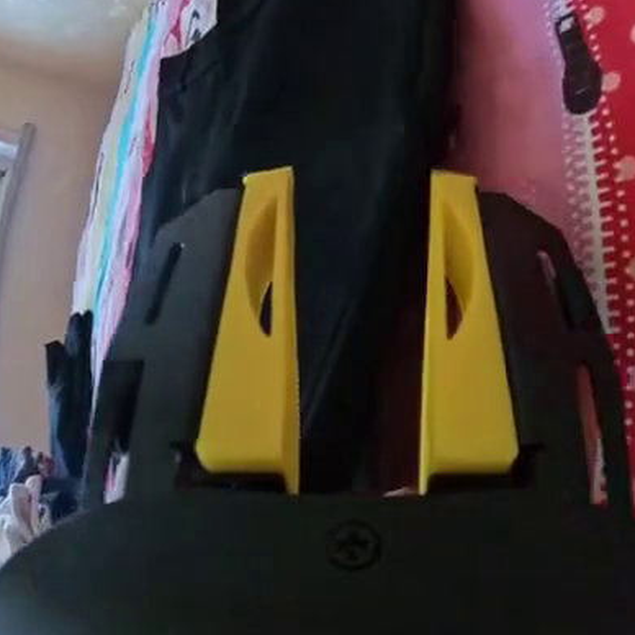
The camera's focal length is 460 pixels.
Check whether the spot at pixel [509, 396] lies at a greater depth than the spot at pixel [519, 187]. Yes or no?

No

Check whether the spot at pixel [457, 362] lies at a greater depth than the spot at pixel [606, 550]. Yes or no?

Yes

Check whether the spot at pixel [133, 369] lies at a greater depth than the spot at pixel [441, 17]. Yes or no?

No

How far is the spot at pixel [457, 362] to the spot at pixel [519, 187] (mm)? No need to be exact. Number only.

84

